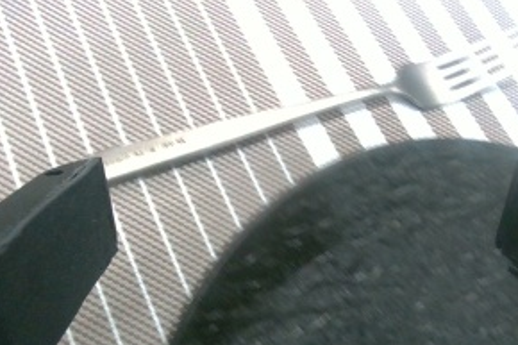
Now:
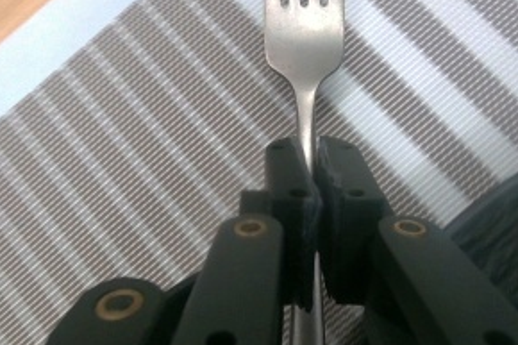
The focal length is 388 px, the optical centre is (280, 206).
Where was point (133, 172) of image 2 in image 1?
[89, 74]
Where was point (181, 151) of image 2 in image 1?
[139, 73]
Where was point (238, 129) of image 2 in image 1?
[192, 74]
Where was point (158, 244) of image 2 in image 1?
[88, 134]
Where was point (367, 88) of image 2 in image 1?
[301, 80]
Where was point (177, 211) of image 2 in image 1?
[116, 115]
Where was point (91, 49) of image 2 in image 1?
out of view
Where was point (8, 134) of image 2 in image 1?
out of view
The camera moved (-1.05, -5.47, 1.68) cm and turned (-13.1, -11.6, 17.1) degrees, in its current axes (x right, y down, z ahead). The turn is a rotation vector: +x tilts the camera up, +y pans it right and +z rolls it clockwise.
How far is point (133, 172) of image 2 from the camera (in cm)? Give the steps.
Same point in image 1: (89, 74)
Lens distortion: small
With the camera's turn undone = (89, 74) rotated by (13.1, 11.6, -17.1) degrees = (123, 37)
Disparity in y = 37 - 172 = -135 px
Pixels from centre = 37 - 206 = -169 px
Depth = (focal length × move down - pixels from centre × move ahead) / disparity = (388 × (-5.47) - (-169) × 1.68) / (-135) = (-2122.36 - (-283.92)) / (-135) = -1838.44 / (-135) = 13.6 cm
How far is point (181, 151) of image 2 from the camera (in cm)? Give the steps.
Same point in image 1: (139, 73)
Lens distortion: small
With the camera's turn undone = (139, 73) rotated by (13.1, 11.6, -17.1) degrees = (166, 17)
Disparity in y = 17 - 151 = -134 px
Pixels from centre = 17 - 206 = -189 px
Depth = (focal length × move down - pixels from centre × move ahead) / disparity = (388 × (-5.47) - (-189) × 1.68) / (-134) = (-2122.36 - (-317.52)) / (-134) = -1804.84 / (-134) = 13.5 cm
